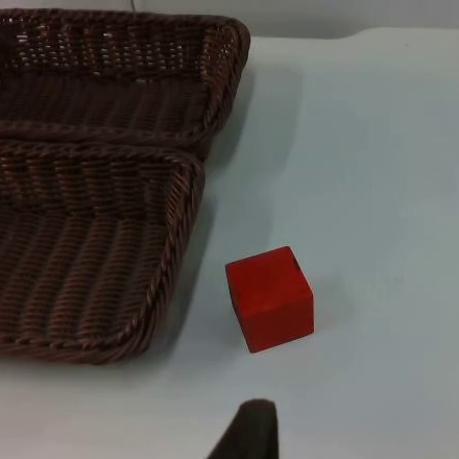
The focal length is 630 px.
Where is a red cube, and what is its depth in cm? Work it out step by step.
Location: (270, 292)
Edges: (257, 255), (286, 342)
Span in pixels = √((286 − 257)² + (342 − 255)²) = 92 px
Physical span ≈ 6.6 cm
Distance from the camera = focal length × physical span / span in pixels = 630 × 6.6 / 92 = 45.2 cm
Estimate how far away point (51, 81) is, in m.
0.66
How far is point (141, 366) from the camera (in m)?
0.46
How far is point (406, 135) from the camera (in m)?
0.61
